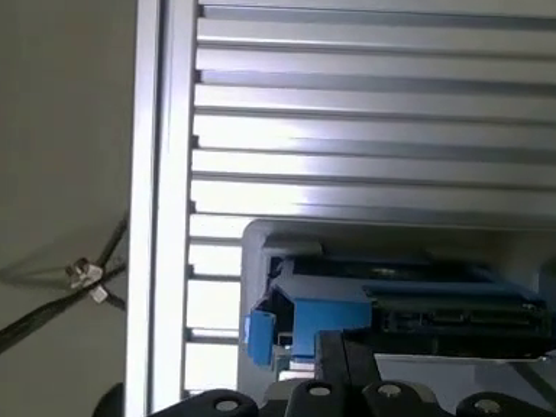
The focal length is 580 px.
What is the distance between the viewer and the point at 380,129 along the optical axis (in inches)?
13.55

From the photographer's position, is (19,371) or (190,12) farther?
(19,371)

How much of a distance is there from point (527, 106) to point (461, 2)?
0.075m

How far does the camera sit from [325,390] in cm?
11.4

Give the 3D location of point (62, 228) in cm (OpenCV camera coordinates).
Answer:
(-44.2, 3.9, 119.7)

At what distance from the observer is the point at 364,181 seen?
0.347 meters

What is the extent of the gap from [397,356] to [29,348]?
119.7 cm

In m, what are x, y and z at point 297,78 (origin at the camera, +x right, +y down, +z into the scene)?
(0.012, -0.079, 0.345)

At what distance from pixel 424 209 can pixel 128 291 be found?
18.8 cm

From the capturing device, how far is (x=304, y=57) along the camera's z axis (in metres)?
0.344

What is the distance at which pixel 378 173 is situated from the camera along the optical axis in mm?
346

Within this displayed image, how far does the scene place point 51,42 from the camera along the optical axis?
1171 millimetres

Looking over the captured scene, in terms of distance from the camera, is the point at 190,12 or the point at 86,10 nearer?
the point at 190,12

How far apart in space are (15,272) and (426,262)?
1.089 metres

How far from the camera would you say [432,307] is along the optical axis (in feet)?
0.663

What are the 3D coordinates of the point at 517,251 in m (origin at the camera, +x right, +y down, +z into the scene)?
(0.145, 0.026, 0.342)

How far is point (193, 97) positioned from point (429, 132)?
0.145 metres

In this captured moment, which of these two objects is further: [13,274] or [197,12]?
[13,274]

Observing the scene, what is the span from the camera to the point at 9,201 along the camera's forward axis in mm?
1199

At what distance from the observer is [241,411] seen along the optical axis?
102mm

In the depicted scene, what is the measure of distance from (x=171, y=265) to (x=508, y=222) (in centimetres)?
20.8
